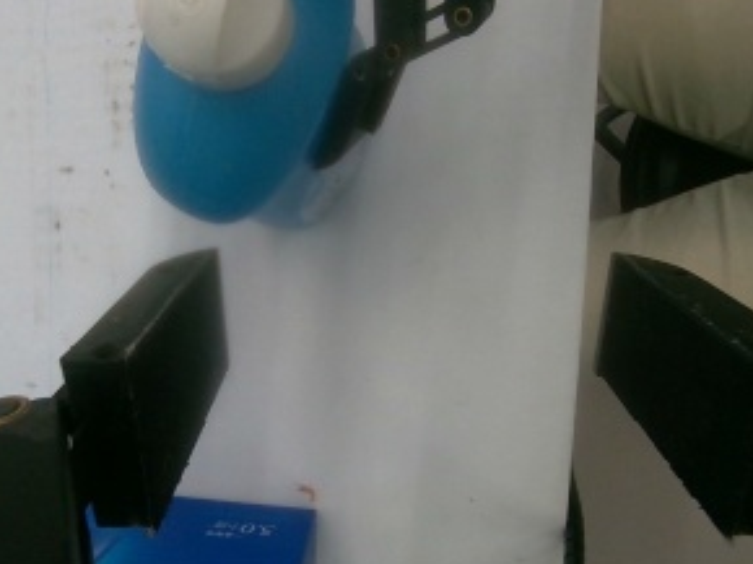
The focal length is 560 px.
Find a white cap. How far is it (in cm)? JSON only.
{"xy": [216, 14], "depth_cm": 11.5}
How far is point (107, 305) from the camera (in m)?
0.317
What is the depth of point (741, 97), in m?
0.432
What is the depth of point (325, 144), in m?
0.176
